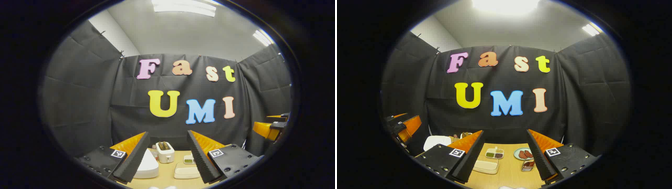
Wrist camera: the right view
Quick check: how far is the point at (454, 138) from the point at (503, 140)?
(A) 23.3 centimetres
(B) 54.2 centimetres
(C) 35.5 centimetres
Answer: B
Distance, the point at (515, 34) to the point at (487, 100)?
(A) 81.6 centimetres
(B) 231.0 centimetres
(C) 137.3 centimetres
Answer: B
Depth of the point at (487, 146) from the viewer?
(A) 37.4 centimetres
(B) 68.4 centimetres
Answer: B
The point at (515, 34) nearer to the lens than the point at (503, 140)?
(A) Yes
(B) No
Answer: B
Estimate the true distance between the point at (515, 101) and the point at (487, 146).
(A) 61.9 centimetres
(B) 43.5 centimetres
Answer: A
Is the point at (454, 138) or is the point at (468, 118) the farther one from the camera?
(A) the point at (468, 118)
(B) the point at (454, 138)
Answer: A
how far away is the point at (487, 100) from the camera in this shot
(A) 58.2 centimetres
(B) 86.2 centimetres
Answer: B
